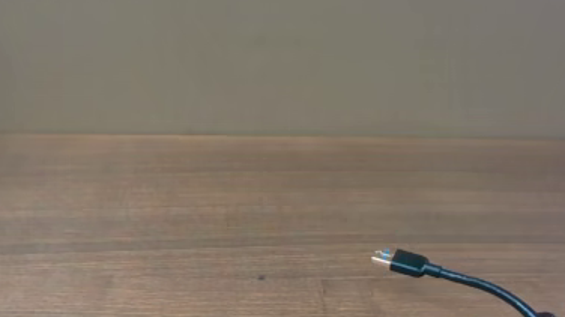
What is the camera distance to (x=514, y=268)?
0.418 m

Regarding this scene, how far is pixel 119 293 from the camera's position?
0.350 meters

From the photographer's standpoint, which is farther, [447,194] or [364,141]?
[364,141]

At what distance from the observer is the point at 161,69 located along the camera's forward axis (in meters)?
0.590

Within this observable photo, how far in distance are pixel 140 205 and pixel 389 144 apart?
322 mm

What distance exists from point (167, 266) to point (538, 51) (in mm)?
513

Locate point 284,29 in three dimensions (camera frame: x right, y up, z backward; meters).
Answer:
(0.001, 0.150, -0.585)

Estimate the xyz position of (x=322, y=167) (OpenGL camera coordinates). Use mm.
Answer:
(43, -11, -561)

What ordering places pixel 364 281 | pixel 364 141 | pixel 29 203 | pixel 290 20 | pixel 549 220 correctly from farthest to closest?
pixel 364 141, pixel 290 20, pixel 549 220, pixel 29 203, pixel 364 281

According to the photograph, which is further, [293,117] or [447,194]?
[293,117]

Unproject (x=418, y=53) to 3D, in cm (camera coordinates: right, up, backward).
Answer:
(16.0, 12.5, -61.3)

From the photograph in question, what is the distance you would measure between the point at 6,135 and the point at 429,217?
507 mm

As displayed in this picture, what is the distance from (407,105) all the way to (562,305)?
0.320m

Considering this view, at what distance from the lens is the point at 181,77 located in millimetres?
596

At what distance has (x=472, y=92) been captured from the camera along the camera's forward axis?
2.108ft

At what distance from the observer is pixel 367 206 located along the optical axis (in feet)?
1.603

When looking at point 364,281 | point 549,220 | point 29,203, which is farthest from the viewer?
point 549,220

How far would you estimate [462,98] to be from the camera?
0.644 meters

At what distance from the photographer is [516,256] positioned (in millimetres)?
433

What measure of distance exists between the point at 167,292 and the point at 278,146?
0.285 metres

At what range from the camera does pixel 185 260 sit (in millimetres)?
394

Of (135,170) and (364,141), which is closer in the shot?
(135,170)

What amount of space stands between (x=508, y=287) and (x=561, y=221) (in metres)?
0.137
